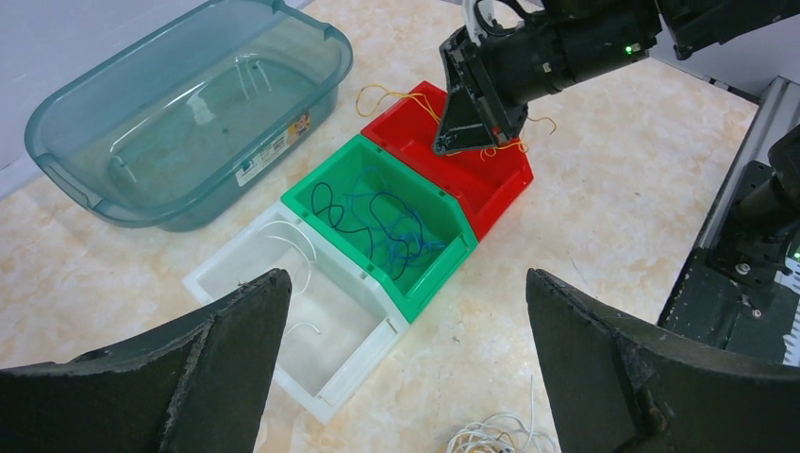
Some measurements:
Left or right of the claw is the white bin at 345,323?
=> left
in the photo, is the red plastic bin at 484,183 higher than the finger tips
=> yes
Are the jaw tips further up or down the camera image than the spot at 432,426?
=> up
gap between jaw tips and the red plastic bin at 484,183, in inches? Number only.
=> 15.9
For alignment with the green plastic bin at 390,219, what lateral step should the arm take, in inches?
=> 0.8 to the left
